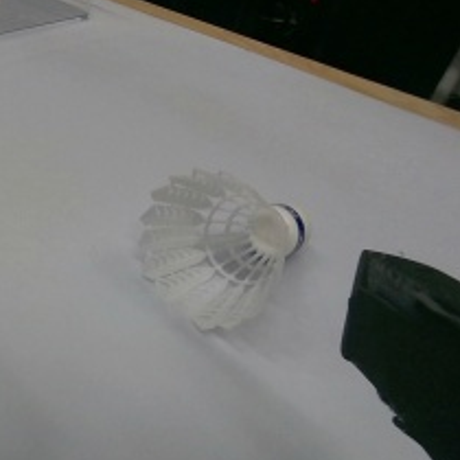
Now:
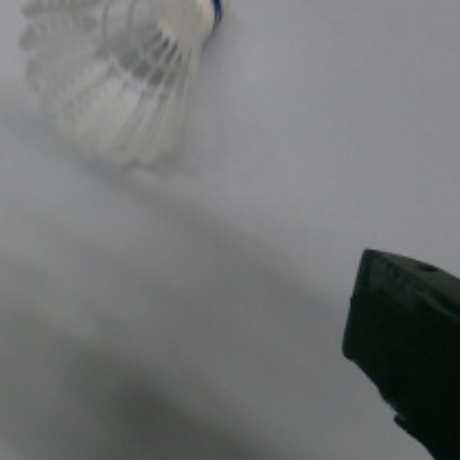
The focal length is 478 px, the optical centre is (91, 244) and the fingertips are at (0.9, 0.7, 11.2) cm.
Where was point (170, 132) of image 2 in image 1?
[250, 311]
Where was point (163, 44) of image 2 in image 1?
[251, 252]
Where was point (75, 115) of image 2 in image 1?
[170, 284]
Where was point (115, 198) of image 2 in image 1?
[193, 355]
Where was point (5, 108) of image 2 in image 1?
[115, 270]
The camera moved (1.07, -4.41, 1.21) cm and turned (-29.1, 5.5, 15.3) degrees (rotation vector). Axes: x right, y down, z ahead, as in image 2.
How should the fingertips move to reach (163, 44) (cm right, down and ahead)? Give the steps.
Same point in image 1: (251, 252)
Lens distortion: small
Corrected for the turn = (251, 252) rotated by (29.1, -5.5, -15.3) degrees = (182, -50)
Disparity in y = -50 − 44 = -94 px
Pixels from centre = -50 − 244 = -294 px
Depth = (focal length × move down − pixels from centre × move ahead) ÷ disparity = (478 × (-4.41) − (-294) × 1.21) ÷ (-94) = (-2107.98 − (-355.74)) ÷ (-94) = -1752.24 ÷ (-94) = 18.6 cm
Right of the camera = (x − centre x) × depth ÷ focal length = (163 − 91) × 18.6 ÷ 478 = 2.8 cm
Down from the camera = (y − centre y) × depth ÷ focal length = (44 − 244) × 18.6 ÷ 478 = -7.8 cm
From the fingertips = (right, down, depth) − fingertips = (2.8, -7.8, 18.6) − (0.9, 0.7, 11.2) = (1.9, -8.5, 7.4) cm
If I closed now, would that point be between the fingertips? no
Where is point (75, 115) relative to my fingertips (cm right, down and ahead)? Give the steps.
Same point in image 1: (170, 284)
Lens distortion: small
Corrected for the turn = (170, 284) rotated by (29.1, -5.5, -15.3) degrees = (102, 13)
Disparity in y = 13 − 115 = -102 px
Pixels from centre = 13 − 244 = -231 px
Depth = (focal length × move down − pixels from centre × move ahead) ÷ disparity = (478 × (-4.41) − (-231) × 1.21) ÷ (-102) = (-2107.98 − (-279.51)) ÷ (-102) = -1828.47 ÷ (-102) = 17.9 cm
Right of the camera = (x − centre x) × depth ÷ focal length = (75 − 91) × 17.9 ÷ 478 = -0.6 cm
Down from the camera = (y − centre y) × depth ÷ focal length = (115 − 244) × 17.9 ÷ 478 = -4.8 cm
From the fingertips = (right, down, depth) − fingertips = (-0.6, -4.8, 17.9) − (0.9, 0.7, 11.2) = (-1.5, -5.5, 6.7) cm
If I closed now, would that point be between the fingertips? no
